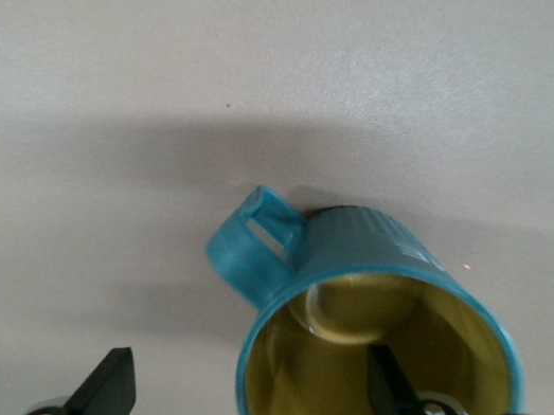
Let me know the depth of the point at (x=258, y=414). Use inches. A rough figure will do. Leave out the unit.
5
The cup at (x=360, y=320) is how far from the camera, in inches? A rough figure will do. Leave out the unit.
8
What's the distance from my viewpoint to the point at (x=275, y=84), in inches? A rough figure will do. Leave out the unit.
8
From the camera's point of view, is the point at (x=362, y=42) more than 20 inches away? (yes/no)
No
For this image, determine the depth of the point at (x=324, y=55). Use inches. A rough figure will do. Leave out the unit.
7
The point at (x=379, y=335) vs the point at (x=64, y=388): is the first one nearer the camera? (yes/no)
Yes
how about the point at (x=524, y=269), is it farther than 4 inches from the camera
(yes/no)
Yes
